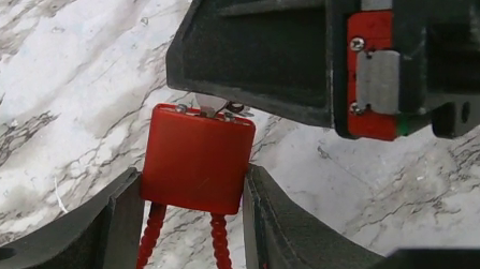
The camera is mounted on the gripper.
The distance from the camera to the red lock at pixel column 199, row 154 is 5.2 inches.
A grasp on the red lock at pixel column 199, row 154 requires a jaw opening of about 1.3 inches.
